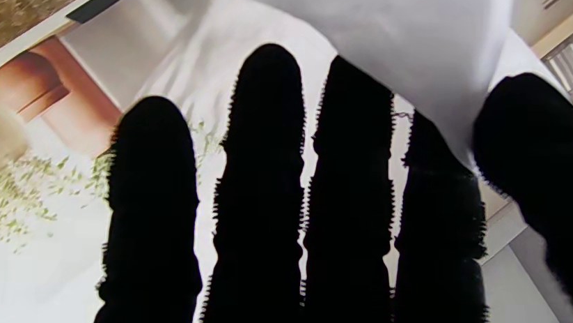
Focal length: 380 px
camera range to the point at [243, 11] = 22.7 inches
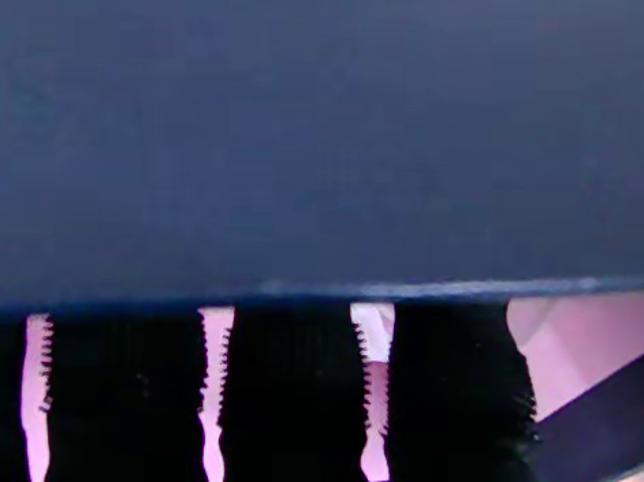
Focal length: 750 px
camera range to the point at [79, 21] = 2.6 inches
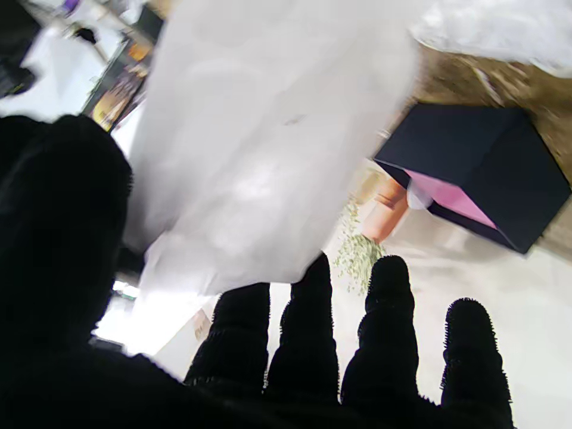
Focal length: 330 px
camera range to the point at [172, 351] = 41.8 inches
